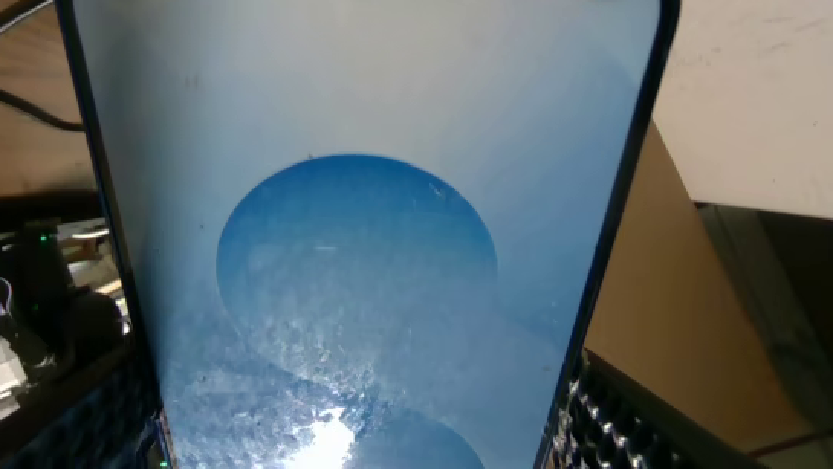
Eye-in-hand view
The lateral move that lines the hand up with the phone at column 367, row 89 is 0.002 m to the right.
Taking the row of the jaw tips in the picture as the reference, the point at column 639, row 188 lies above it.
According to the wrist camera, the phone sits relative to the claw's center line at 0.056 m up.
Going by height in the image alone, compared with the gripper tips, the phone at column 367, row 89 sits higher.
